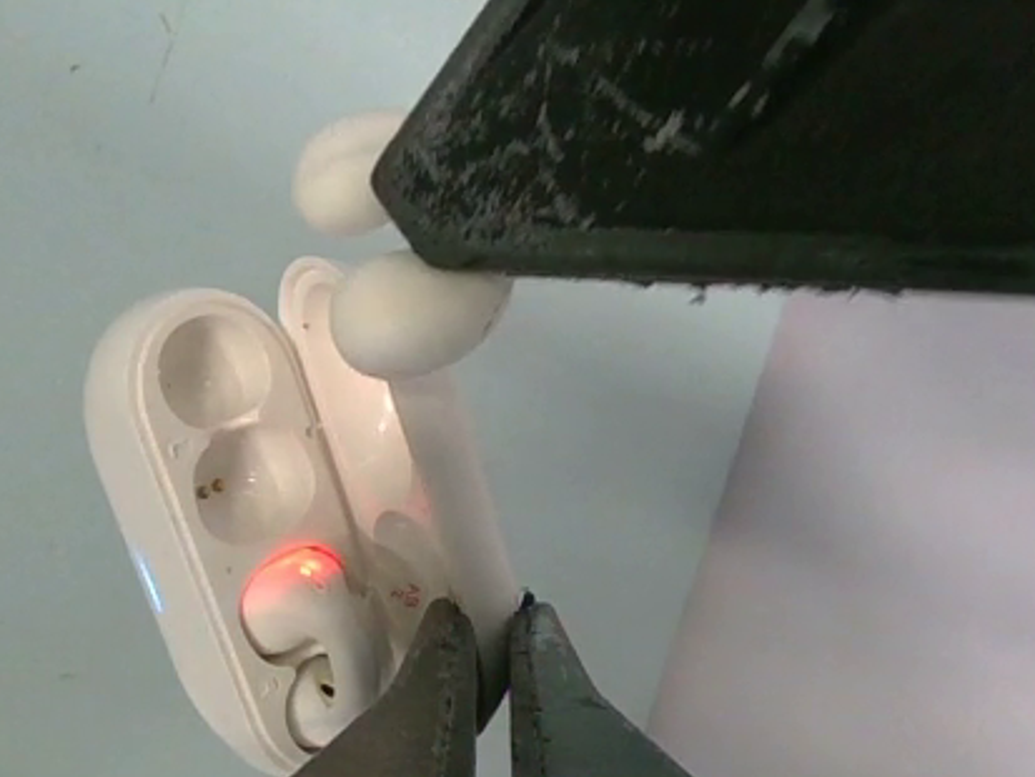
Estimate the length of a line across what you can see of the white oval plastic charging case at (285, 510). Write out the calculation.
Real span: about 3.8 cm
Edges: (135, 568), (411, 462)
Span in pixels = sqrt((411 - 135)^2 + (568 - 462)^2) = 296 px
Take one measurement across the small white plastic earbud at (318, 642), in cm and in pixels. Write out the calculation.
Real span: about 1.4 cm
Edges: (278, 661), (371, 617)
Span in pixels = sqrt((371 - 278)^2 + (661 - 617)^2) = 103 px
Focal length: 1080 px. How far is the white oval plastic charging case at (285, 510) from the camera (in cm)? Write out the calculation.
Depth = focal length * real span / span in pixels = 1080 * 3.8 / 296 = 13.9 cm
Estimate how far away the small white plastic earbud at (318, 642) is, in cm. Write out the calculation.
Depth = focal length * real span / span in pixels = 1080 * 1.4 / 103 = 14.7 cm
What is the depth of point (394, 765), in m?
0.087
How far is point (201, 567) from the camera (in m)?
0.134
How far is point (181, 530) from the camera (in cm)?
13.3
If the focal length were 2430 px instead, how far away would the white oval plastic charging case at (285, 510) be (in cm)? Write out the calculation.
Depth = focal length * real span / span in pixels = 2430 * 3.8 / 296 = 31.2 cm
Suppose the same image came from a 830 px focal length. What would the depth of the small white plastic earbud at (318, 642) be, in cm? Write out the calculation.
Depth = focal length * real span / span in pixels = 830 * 1.4 / 103 = 11.3 cm
